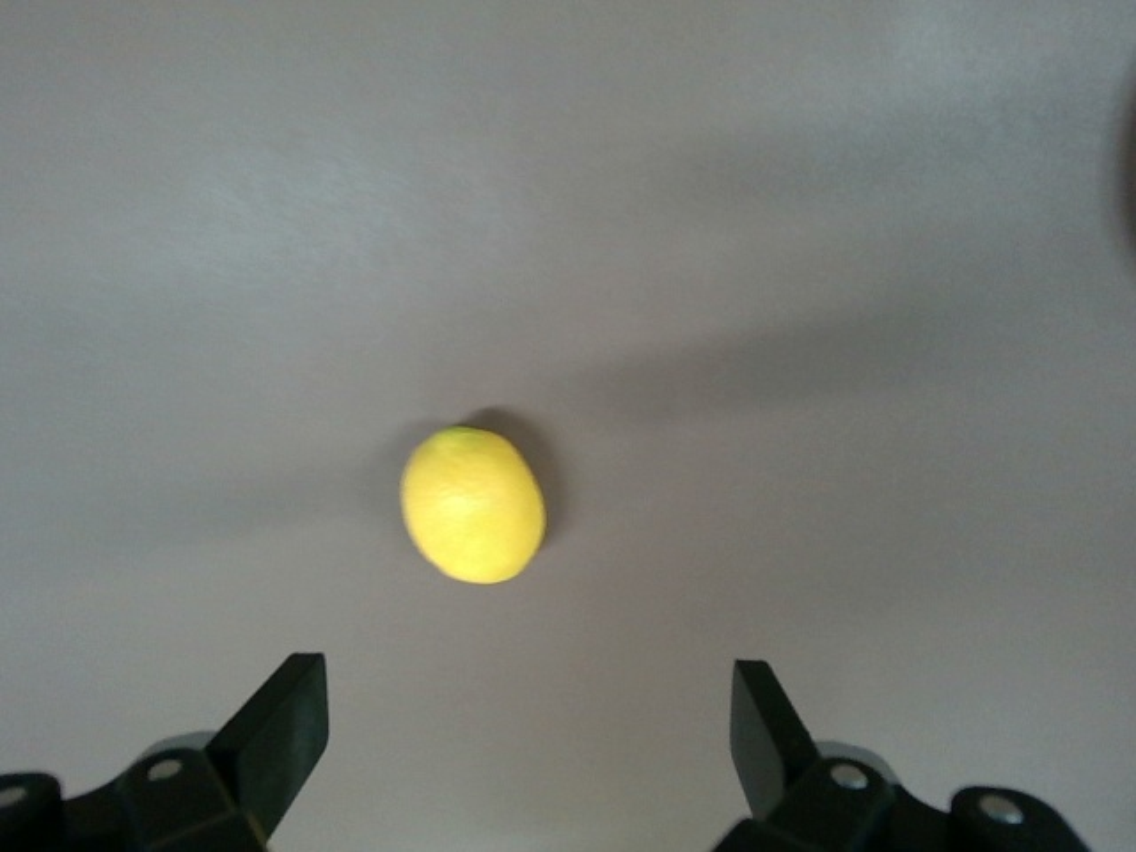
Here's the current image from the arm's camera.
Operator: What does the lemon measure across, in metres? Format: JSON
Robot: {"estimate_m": 0.072}
